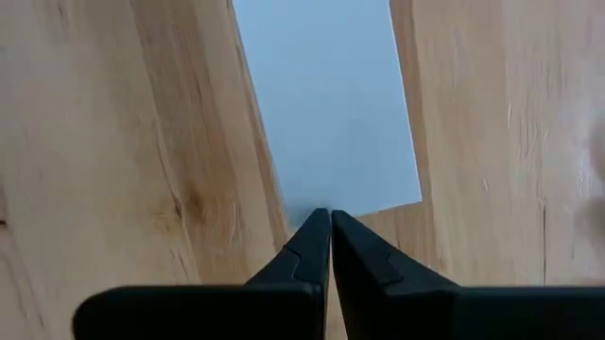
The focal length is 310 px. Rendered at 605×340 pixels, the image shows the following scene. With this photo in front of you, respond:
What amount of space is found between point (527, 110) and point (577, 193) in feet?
0.19

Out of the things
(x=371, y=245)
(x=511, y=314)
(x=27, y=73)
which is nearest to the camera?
(x=511, y=314)

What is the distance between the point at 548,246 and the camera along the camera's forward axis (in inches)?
6.89

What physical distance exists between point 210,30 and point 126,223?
0.11 m

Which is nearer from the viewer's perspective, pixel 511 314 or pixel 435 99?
pixel 511 314

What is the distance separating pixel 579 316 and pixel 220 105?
147mm

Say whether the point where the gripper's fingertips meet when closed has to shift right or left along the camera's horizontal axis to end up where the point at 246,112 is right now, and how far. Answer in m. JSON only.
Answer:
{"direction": "left", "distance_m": 0.039}

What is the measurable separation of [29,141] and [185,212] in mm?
84

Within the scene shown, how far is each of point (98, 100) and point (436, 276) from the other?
0.17 meters

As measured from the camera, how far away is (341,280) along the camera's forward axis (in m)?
0.09

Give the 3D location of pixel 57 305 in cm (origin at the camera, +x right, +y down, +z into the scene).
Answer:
(-13.6, 7.5, 16.8)

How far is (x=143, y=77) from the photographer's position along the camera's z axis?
0.487 feet

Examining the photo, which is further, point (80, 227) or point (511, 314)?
point (80, 227)

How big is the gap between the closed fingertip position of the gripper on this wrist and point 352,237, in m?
0.03

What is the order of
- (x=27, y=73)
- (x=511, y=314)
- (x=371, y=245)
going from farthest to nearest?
(x=27, y=73), (x=371, y=245), (x=511, y=314)

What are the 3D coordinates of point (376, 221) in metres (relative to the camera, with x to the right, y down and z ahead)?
(0.041, 0.028, 0.168)

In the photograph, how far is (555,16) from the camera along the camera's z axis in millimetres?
152

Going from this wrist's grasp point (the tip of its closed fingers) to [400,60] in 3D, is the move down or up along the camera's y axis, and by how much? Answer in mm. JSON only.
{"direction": "up", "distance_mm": 73}

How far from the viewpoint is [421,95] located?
15.6 centimetres

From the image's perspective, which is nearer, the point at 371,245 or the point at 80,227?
the point at 371,245

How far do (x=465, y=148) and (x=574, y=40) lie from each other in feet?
0.25

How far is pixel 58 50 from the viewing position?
0.474 ft

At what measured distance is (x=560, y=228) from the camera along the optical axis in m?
0.17

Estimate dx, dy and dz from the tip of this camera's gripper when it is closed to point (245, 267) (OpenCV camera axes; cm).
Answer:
(-4.2, 3.5, 6.0)

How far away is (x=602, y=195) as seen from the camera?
0.560ft

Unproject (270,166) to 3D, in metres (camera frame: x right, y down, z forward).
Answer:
(-0.016, -0.002, 0.159)

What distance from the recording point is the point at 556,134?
6.42 inches
